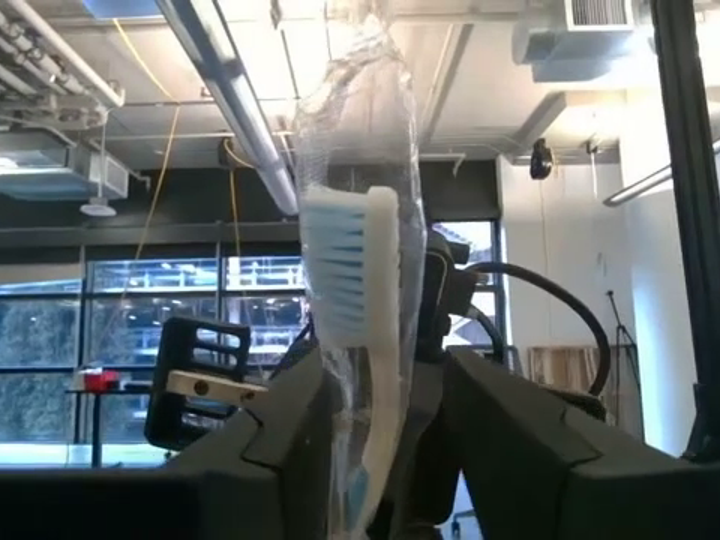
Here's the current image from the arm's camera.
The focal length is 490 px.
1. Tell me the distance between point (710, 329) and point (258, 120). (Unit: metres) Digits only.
2.99
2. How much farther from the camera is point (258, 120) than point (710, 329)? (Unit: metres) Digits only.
2.60
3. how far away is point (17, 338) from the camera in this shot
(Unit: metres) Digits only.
4.62
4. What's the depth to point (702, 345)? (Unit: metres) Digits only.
0.55
